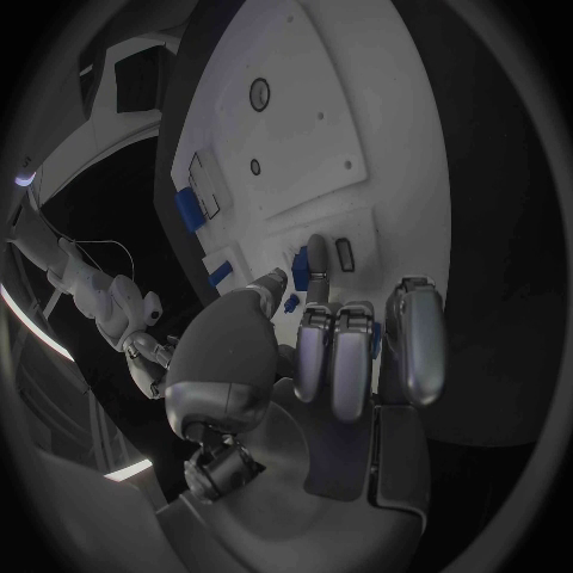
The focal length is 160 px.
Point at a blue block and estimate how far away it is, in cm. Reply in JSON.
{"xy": [188, 203], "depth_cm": 21.2}
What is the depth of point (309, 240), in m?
0.119
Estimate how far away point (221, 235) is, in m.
0.234
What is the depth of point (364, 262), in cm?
11.1
